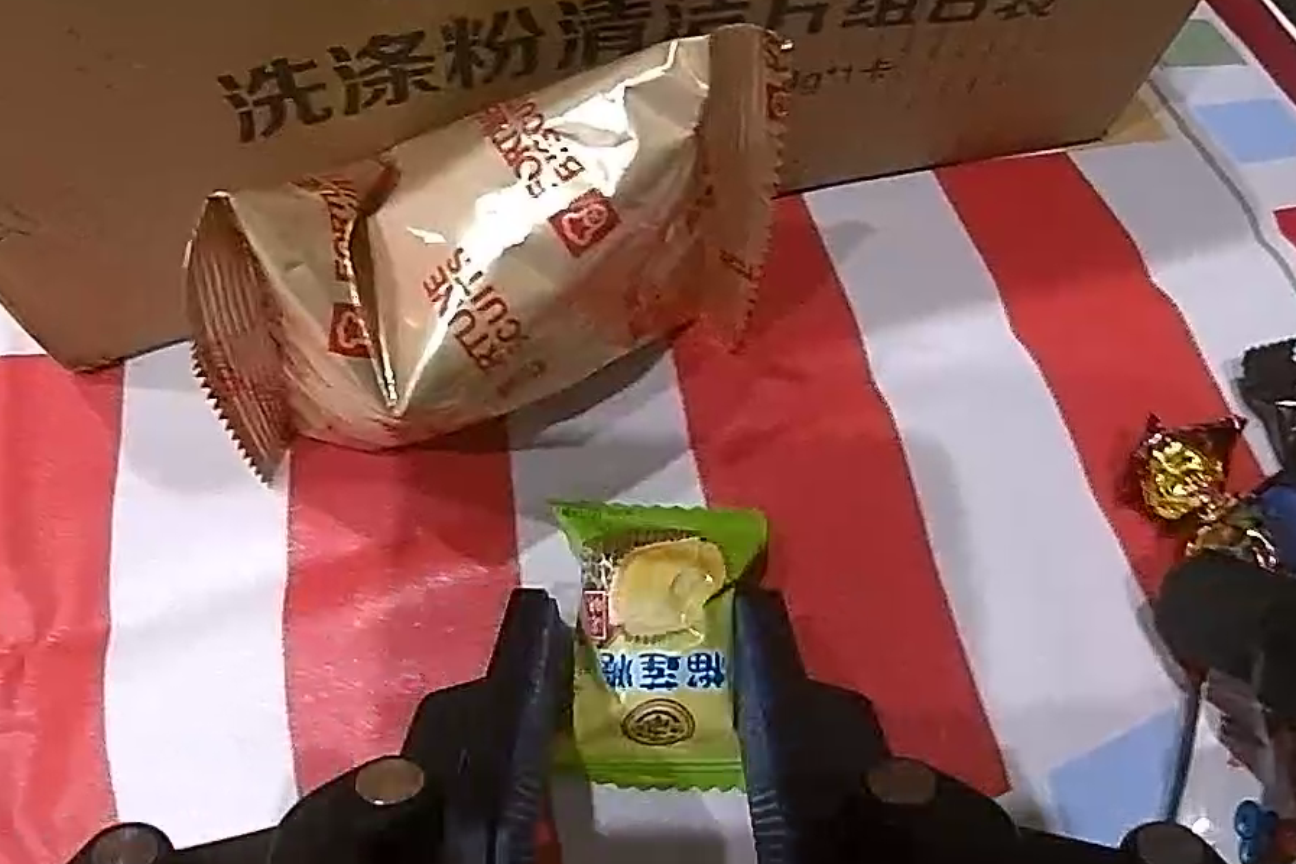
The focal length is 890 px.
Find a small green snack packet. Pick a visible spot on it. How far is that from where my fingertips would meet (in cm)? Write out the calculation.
Where the fingertips would meet: pixel (642, 623), depth: about 13.1 cm
Small green snack packet: pixel (658, 567), depth: about 11.8 cm
Forward = object depth - fingertip depth = 11.8 - 13.1 = -1.3 cm
Right of the fingertips: about 0.2 cm
Down from the fingertips: about -1.1 cm
Total distance = sqrt(forward^2 + right^2 + down^2) = sqrt((-1.3)^2 + 0.2^2 + (-1.1)^2) = 1.7 cm
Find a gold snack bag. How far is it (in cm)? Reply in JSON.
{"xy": [418, 292], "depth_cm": 9.8}
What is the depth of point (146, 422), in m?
0.140
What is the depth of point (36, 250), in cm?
11.0
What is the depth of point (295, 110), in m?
0.108
